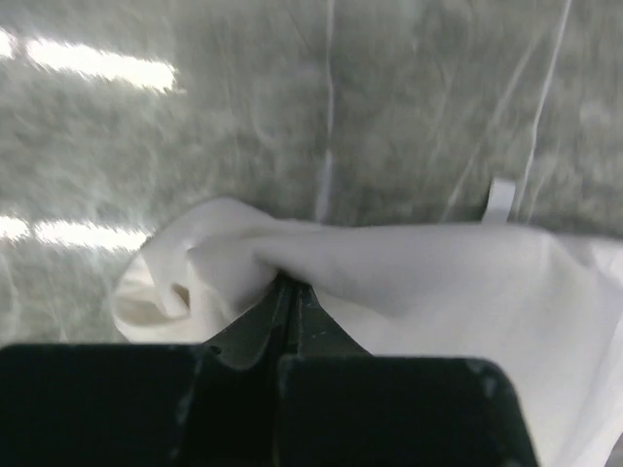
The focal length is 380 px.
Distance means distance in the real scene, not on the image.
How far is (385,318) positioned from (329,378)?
0.492ft

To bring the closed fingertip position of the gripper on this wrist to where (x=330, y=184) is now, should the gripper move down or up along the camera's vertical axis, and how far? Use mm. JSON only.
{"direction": "up", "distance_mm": 39}

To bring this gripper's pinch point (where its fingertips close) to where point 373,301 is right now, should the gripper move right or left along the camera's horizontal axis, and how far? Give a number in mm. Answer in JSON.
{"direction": "right", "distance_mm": 34}

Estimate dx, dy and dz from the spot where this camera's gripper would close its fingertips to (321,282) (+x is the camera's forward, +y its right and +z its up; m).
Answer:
(0.004, 0.011, -0.001)

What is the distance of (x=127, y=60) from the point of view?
0.418 ft

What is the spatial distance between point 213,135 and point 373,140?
2.51 inches

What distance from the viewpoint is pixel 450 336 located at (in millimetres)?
191

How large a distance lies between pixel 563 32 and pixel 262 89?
0.128 metres

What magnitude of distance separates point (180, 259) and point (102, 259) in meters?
0.031

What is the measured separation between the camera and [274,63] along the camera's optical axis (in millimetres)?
138

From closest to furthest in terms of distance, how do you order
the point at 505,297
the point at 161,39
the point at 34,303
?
the point at 161,39 < the point at 34,303 < the point at 505,297

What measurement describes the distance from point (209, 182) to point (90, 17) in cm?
6.5

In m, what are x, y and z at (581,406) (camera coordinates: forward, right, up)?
(0.237, 0.171, -0.107)

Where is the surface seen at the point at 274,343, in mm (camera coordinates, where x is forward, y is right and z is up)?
(81, -7, -23)

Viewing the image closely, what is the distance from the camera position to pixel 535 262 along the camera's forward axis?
0.181 meters

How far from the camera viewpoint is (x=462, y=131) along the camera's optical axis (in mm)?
164

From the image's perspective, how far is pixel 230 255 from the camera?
14.6 centimetres

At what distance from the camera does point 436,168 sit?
168 mm

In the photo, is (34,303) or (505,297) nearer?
(34,303)

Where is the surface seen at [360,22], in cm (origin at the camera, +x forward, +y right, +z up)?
(13.9, 1.9, 7.8)

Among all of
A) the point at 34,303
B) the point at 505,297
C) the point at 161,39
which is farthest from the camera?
the point at 505,297

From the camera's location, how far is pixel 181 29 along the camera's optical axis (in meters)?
0.127

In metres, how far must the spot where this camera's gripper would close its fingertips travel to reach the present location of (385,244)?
0.041

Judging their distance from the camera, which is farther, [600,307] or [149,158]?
[600,307]

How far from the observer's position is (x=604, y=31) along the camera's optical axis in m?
0.161

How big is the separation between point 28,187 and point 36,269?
33 mm

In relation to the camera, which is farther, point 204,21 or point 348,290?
point 348,290
